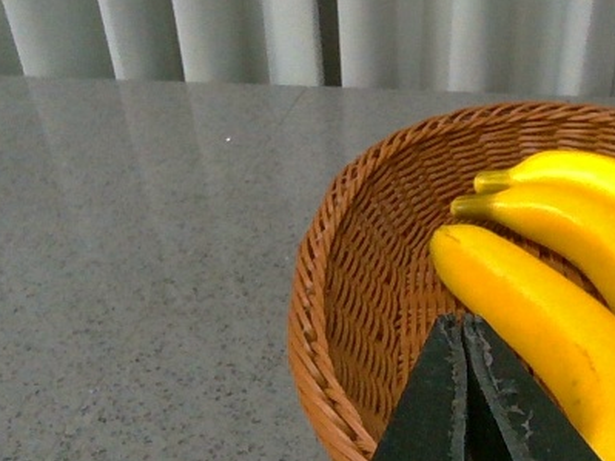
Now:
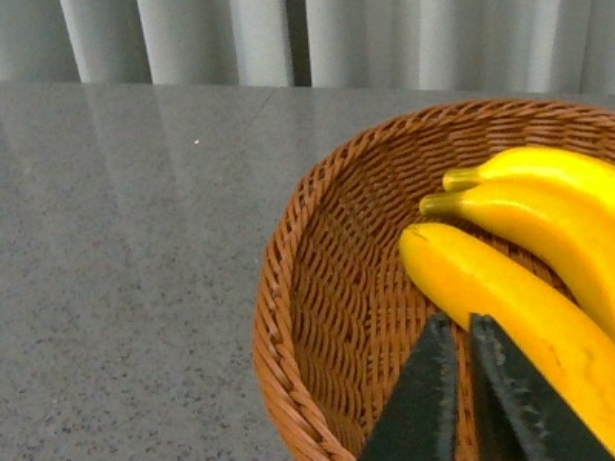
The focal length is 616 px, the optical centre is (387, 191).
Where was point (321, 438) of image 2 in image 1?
[356, 436]
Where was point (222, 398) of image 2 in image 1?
[253, 393]
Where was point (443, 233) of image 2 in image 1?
[474, 235]
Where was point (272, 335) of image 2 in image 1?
[306, 332]
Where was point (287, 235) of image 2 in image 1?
[320, 233]
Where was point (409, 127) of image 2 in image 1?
[440, 128]
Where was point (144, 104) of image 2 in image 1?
[176, 101]
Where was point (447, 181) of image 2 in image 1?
[478, 183]
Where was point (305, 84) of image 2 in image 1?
[336, 83]
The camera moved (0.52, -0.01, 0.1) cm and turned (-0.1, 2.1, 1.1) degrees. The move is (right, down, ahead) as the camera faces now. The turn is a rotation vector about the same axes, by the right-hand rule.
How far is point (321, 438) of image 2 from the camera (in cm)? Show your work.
Match in image 1: (356, 436)
Lens distortion: small
With the camera's turn undone = (356, 436) rotated by (0.1, -2.1, -1.1) degrees = (338, 436)
Shift in x = 338 - 321 = 17 px
Pixels from centre = 338 - 387 = -49 px
Depth = (focal length * move right - pixels from centre * move ahead) / shift = (616 * 0.52 - (-49) * 0.1) / 17 = (320.32 - (-4.9)) / 17 = 325.22 / 17 = 19.1 cm
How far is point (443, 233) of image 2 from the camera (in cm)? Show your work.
Match in image 1: (474, 235)
Lens distortion: small
With the camera's turn undone = (474, 235) rotated by (0.1, -2.1, -1.1) degrees = (452, 232)
Shift in x = 452 - 443 = 9 px, too small to triangulate
Depth: about 32.4 cm
